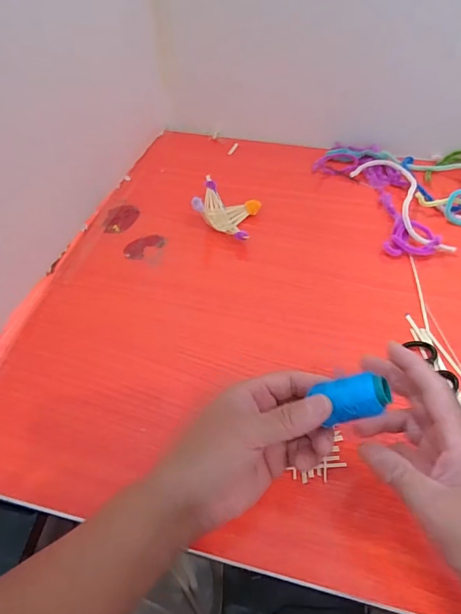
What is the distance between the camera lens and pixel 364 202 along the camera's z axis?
1.907 ft

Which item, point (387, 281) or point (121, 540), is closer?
point (121, 540)

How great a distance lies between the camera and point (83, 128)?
56.7 centimetres

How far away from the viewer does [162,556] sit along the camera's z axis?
26.1cm

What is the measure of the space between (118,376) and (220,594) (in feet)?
2.15

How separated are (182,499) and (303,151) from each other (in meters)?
0.57

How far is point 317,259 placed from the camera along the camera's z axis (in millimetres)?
514

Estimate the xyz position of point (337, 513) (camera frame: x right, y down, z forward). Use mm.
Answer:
(89, 172, 341)

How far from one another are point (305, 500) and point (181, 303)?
249 mm

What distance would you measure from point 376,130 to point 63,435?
0.62m

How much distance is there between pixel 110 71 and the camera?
592 mm

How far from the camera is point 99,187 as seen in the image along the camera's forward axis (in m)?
0.59

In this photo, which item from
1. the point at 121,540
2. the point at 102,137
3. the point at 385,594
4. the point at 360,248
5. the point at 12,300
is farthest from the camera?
the point at 102,137

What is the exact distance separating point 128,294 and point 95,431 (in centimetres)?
17.1

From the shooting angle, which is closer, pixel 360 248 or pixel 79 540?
pixel 79 540

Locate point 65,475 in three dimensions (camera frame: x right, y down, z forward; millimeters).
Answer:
(-148, 152, 368)

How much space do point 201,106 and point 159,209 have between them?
0.21m

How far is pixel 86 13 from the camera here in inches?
21.32

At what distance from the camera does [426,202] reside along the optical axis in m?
0.55

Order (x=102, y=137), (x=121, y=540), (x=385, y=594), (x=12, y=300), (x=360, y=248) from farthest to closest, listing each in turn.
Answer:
(x=102, y=137) > (x=360, y=248) > (x=12, y=300) > (x=385, y=594) > (x=121, y=540)

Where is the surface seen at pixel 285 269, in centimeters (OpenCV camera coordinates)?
(6.9, -4.7, 50.9)

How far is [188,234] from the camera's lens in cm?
54.8

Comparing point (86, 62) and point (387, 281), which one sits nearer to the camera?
point (387, 281)
